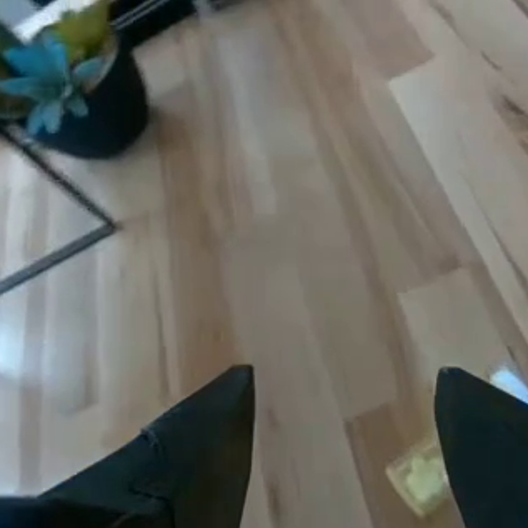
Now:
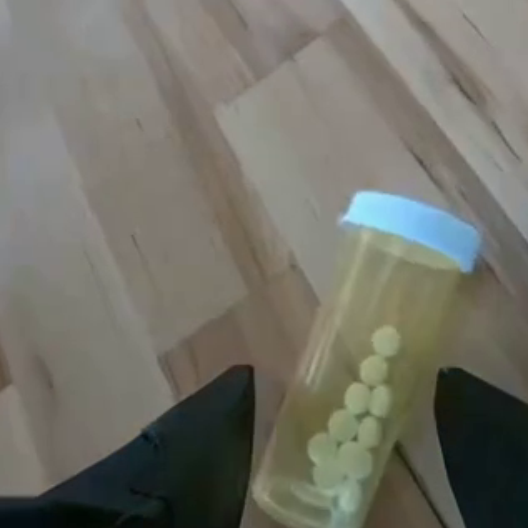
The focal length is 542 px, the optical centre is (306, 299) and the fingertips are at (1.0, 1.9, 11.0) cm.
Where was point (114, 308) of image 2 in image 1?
[320, 391]
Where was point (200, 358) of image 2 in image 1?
[367, 430]
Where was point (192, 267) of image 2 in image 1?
[370, 377]
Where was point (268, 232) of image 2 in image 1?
[418, 366]
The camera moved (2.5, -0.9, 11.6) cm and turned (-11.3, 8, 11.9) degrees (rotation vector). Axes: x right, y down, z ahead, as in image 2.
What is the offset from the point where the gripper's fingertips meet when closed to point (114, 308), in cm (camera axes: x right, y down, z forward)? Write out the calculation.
Match in image 1: (320, 391)
Lens distortion: small
Without the rotation = (320, 391) rotated by (11.3, -8, -11.9) degrees = (252, 287)
Disparity in x = 252 - 114 = 138 px
Pixels from centre = 252 - 306 = -54 px
Depth = (focal length * move right - pixels from centre * move ahead) / disparity = (542 * 2.5 - (-54) * 11.6) / 138 = (1355 - (-626.4)) / 138 = 1981.4 / 138 = 14.4 cm
Right of the camera = (x - centre x) * depth / focal length = (114 - 306) * 14.4 / 542 = -5.1 cm
Down from the camera = (y - centre y) * depth / focal length = (308 - 299) * 14.4 / 542 = 0.2 cm
Offset = (right, down, depth) - fingertips = (-5.1, 0.2, 14.4) - (1.0, 1.9, 11.0) = (-6.1, -1.7, 3.4) cm
Would closing now pinch that exact spot? no
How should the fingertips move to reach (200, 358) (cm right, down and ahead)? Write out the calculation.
Match in image 1: (367, 430)
Lens distortion: small
Without the rotation = (367, 430) rotated by (11.3, -8, -11.9) degrees = (305, 314)
Disparity in x = 305 - 200 = 105 px
Pixels from centre = 305 - 306 = -1 px
Depth = (focal length * move right - pixels from centre * move ahead) / disparity = (542 * 2.5 - (-1) * 11.6) / 105 = (1355 - (-11.6)) / 105 = 1366.6 / 105 = 13.0 cm
Right of the camera = (x - centre x) * depth / focal length = (200 - 306) * 13.0 / 542 = -2.5 cm
Down from the camera = (y - centre y) * depth / focal length = (358 - 299) * 13.0 / 542 = 1.4 cm
Offset = (right, down, depth) - fingertips = (-2.5, 1.4, 13.0) - (1.0, 1.9, 11.0) = (-3.5, -0.5, 2.0) cm
Would closing now pinch that exact spot? no
